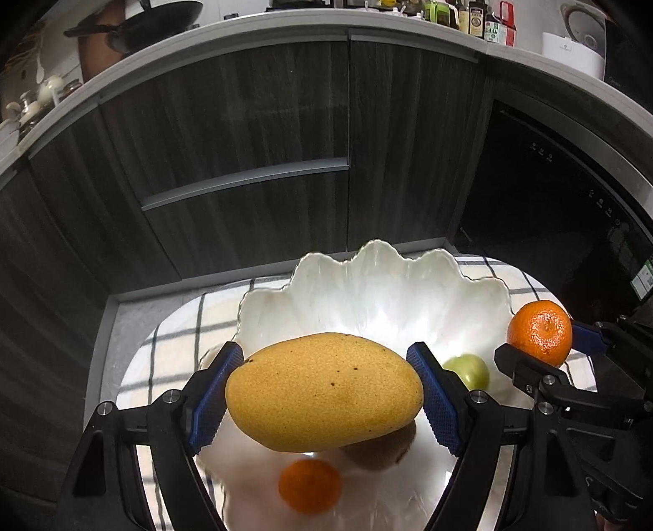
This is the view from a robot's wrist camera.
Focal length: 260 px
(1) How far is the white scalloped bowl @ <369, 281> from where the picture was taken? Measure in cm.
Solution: About 24.0 cm from the camera.
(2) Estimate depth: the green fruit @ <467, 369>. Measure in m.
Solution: Roughly 0.169 m.
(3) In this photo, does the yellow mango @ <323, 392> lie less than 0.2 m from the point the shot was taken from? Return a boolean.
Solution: True
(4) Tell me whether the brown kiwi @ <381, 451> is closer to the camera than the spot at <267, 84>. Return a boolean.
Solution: True
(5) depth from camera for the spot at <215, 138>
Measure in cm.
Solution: 52.0 cm or so.
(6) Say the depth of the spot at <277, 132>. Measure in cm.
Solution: I'd say 54.7 cm.
